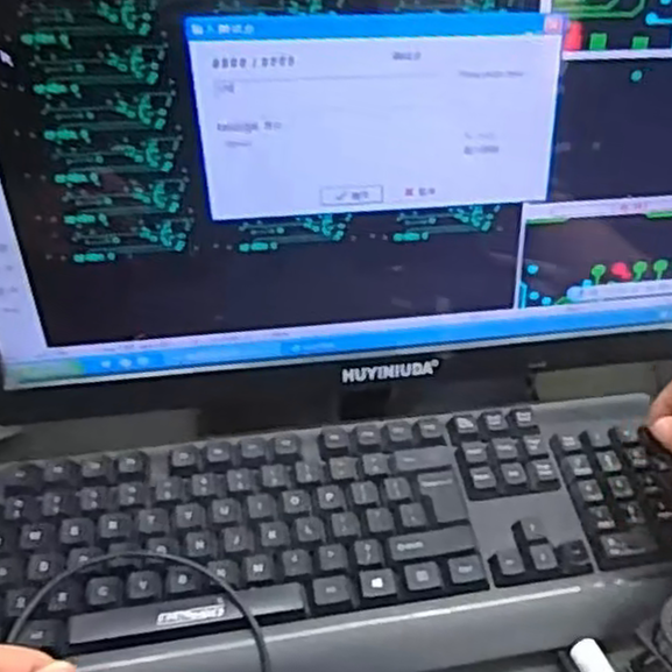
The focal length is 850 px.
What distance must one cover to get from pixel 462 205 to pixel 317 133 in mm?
86

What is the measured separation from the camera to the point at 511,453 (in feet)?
1.624

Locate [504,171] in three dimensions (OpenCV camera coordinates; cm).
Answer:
(9.0, -8.6, 45.7)

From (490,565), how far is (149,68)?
0.294 metres

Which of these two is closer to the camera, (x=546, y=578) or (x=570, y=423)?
(x=546, y=578)

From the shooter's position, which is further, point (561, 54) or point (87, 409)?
point (87, 409)

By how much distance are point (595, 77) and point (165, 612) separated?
13.63 inches

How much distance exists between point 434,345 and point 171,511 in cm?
17.6

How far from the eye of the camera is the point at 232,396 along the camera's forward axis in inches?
22.11

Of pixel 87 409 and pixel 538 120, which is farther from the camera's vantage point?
pixel 87 409

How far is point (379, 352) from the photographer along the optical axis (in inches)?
19.48

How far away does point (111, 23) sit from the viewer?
0.408 m

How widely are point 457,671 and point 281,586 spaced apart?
10.2 centimetres

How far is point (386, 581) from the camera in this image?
1.422 feet

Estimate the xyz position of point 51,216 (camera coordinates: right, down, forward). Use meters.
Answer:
(-0.136, -0.056, 0.445)

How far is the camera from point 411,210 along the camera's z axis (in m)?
0.462

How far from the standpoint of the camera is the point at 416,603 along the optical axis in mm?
428

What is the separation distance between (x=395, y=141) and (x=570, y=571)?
24.4cm

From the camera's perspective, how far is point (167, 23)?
1.342ft

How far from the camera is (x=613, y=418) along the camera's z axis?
1.695ft

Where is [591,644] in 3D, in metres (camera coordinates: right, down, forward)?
(0.133, 0.161, 0.416)
